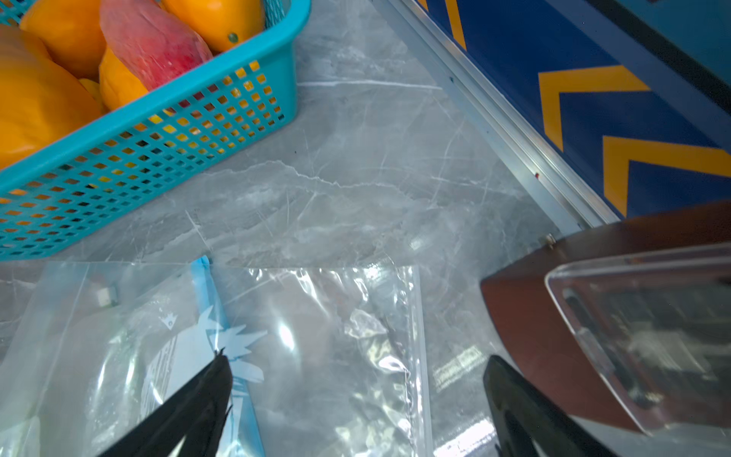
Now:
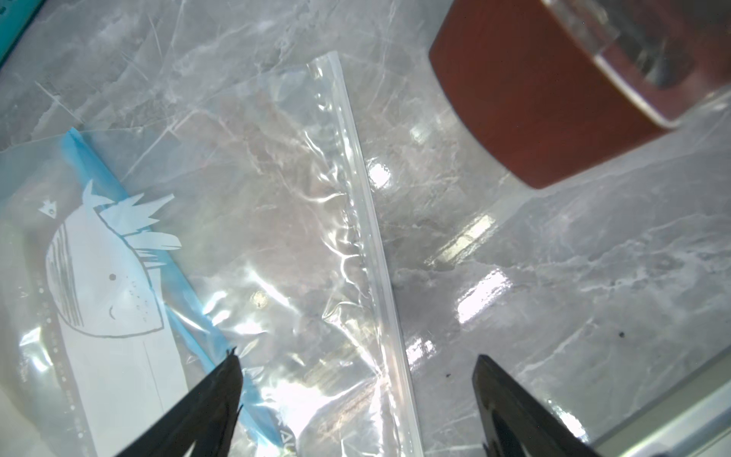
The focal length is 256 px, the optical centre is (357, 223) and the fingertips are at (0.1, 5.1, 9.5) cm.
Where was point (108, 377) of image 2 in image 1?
out of view
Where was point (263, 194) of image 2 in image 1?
[339, 350]
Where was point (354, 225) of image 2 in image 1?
[409, 399]
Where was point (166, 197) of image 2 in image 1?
[261, 332]
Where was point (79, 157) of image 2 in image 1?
[205, 283]
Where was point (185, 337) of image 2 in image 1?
out of view
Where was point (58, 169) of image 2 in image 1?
[184, 287]
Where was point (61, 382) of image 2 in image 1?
out of view
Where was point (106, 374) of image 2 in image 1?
out of view
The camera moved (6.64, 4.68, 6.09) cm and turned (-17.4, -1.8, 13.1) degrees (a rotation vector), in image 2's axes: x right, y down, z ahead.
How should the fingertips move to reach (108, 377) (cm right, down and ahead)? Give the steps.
Same point in image 1: out of view, so can't triangulate
Depth ≈ 16.7 cm
Right of the camera ≈ -16.2 cm
Down from the camera ≈ 9.4 cm
Offset = (right, down, depth) - fingertips = (-16.2, 9.4, 16.7) - (0.1, 5.1, 9.5) = (-16.3, 4.3, 7.2) cm
If I closed now, would that point be between the fingertips? no
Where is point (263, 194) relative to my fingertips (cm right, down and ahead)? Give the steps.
Same point in image 1: (339, 350)
Lens distortion: small
Without the rotation = (339, 350) rotated by (17.4, 1.8, -13.1) degrees = (366, 264)
Disparity in x = 366 - 263 = 103 px
Pixels from centre = 366 - 357 = 9 px
Depth = (focal length × move right - pixels from centre × move ahead) / disparity = (256 × 6.64 - 9 × 6.09) / 103 = (1699.84 - 54.81) / 103 = 1645.03 / 103 = 16.0 cm
Right of the camera = (x - centre x) × depth / focal length = (263 - 357) × 16.0 / 256 = -5.9 cm
Down from the camera = (y - centre y) × depth / focal length = (194 - 223) × 16.0 / 256 = -1.8 cm
Offset = (right, down, depth) - fingertips = (-5.9, -1.8, 16.0) - (0.1, 5.1, 9.5) = (-6.0, -6.9, 6.5) cm
If I closed now, would that point be between the fingertips? no
